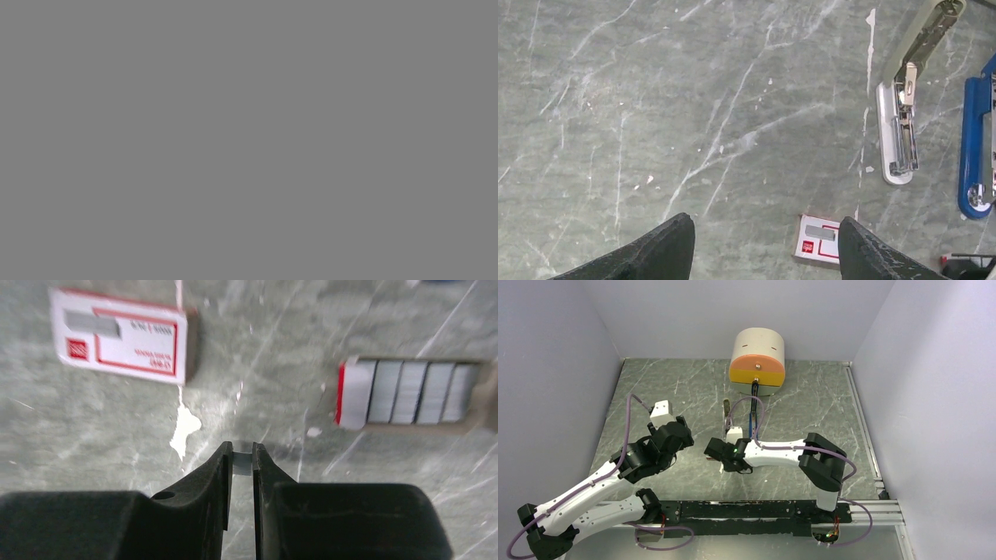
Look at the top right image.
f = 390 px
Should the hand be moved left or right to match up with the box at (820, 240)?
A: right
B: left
A: right
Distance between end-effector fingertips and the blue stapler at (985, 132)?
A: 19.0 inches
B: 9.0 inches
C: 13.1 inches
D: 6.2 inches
C: 13.1 inches
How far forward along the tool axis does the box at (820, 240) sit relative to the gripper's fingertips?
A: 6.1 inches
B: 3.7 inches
B: 3.7 inches
